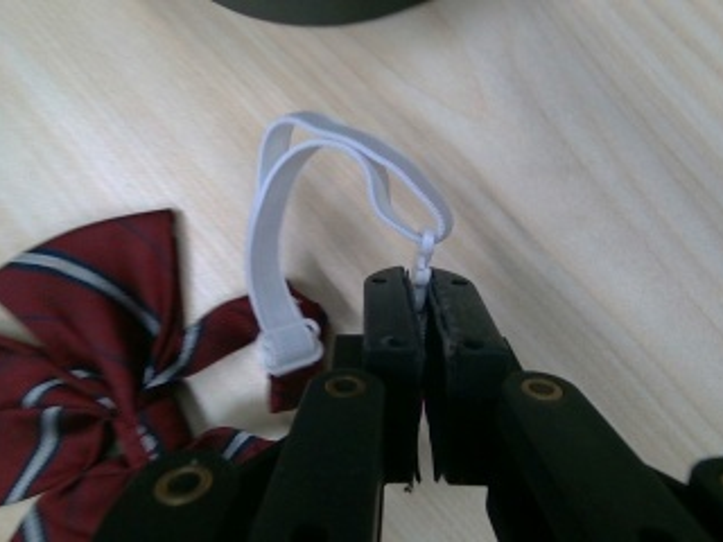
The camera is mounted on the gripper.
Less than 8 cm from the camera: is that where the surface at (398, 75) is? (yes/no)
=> No.
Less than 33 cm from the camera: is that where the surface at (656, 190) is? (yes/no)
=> Yes.
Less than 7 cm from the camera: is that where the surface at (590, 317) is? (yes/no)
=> No.
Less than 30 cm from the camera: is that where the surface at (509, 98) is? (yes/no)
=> Yes.
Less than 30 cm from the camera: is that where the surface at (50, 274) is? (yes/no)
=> Yes.
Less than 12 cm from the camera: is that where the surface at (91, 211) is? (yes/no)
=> No.
